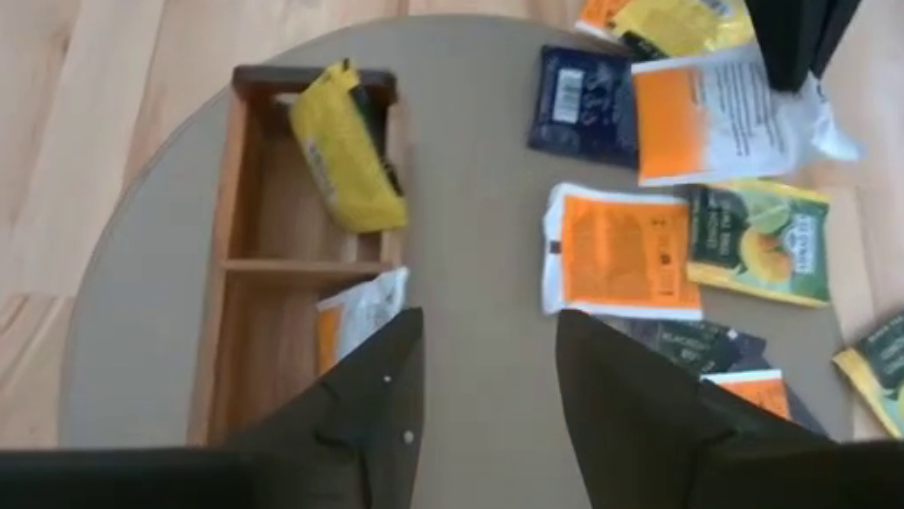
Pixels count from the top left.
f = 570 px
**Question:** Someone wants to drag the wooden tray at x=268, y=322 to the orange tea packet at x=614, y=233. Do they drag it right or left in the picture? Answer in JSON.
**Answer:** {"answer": "right"}

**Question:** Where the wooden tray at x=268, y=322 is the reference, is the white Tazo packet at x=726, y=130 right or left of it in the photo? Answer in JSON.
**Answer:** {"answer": "right"}

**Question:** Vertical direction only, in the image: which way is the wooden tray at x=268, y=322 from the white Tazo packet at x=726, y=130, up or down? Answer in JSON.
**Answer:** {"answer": "down"}

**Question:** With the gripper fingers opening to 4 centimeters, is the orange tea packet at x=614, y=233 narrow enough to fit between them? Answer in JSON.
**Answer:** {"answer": false}

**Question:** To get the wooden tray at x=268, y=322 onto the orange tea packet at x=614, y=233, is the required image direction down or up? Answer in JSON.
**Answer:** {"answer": "up"}

